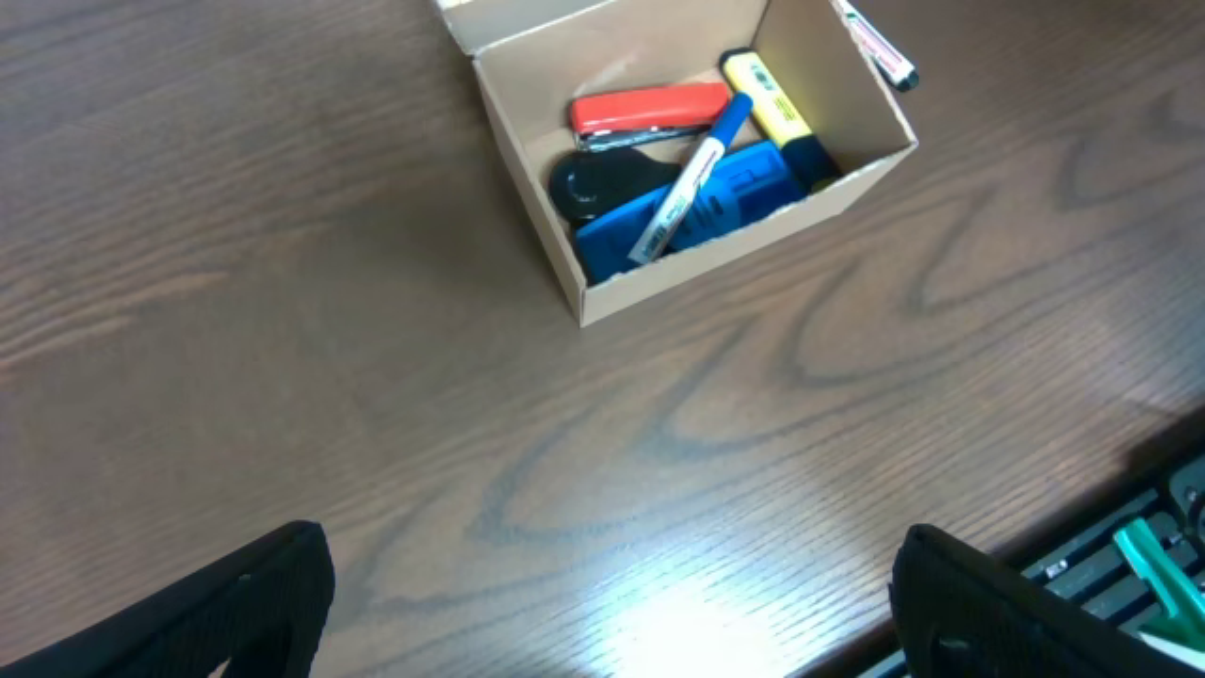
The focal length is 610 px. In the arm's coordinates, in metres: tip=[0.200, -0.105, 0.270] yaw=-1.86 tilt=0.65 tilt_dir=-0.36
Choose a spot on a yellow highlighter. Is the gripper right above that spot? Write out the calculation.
Yellow highlighter: pixel (776, 113)
Spot straight below the gripper: (579, 486)
Error right in the image ≈ 0.121 m
Error up in the image ≈ 0.232 m
Image right, in the arm's axes = (cos(yaw), sin(yaw)) = (cos(-1.86), sin(-1.86)) = (-0.285, -0.958)
Image up, in the arm's axes = (-sin(yaw), cos(yaw)) = (0.958, -0.285)
Move = error right × image right + error up × image up = 0.121 × (-0.285, -0.958) + 0.232 × (0.958, -0.285) = (0.188, -0.182) m
Goal = tip + move = (0.200, -0.105) + (0.188, -0.182) = (0.388, -0.287) m
Length of the move = √(0.188² + (-0.182)²) = 0.262 m
Lined up (within 0.02 m)? 0.262 ≥ 0.02, so no
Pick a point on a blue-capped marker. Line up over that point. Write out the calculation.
Blue-capped marker: pixel (671, 213)
Spot straight below the gripper: (579, 486)
Error right in the image ≈ 0.052 m
Error up in the image ≈ 0.162 m
Image right, in the arm's axes = (cos(yaw), sin(yaw)) = (cos(-1.86), sin(-1.86)) = (-0.285, -0.958)
Image up, in the arm's axes = (-sin(yaw), cos(yaw)) = (0.958, -0.285)
Move = error right × image right + error up × image up = 0.052 × (-0.285, -0.958) + 0.162 × (0.958, -0.285) = (0.140, -0.096) m
Goal = tip + move = (0.200, -0.105) + (0.140, -0.096) = (0.340, -0.201) m
Length of the move = √(0.140² + (-0.096)²) = 0.170 m
Already lined up (within 0.02 m)? 0.170 ≥ 0.02, so no
